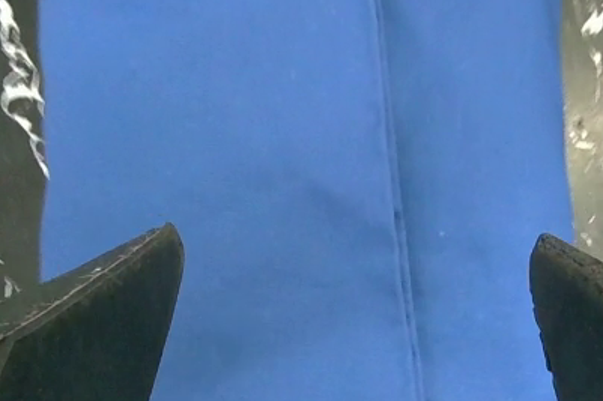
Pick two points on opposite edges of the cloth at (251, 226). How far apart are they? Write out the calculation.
True span: about 25.1 cm
Edges: (44, 237), (569, 211)
Apparent span = sqrt((569 - 44)^2 + (237 - 211)^2) = 526 px
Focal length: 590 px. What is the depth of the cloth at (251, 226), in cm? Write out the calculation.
Depth = focal length * true span / apparent span = 590 * 25.1 / 526 = 28.2 cm
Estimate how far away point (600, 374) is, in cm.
10.5
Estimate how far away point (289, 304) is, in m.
0.265
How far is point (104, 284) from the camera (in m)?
0.107
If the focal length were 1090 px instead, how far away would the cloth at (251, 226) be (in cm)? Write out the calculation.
Depth = focal length * true span / apparent span = 1090 * 25.1 / 526 = 52.0 cm
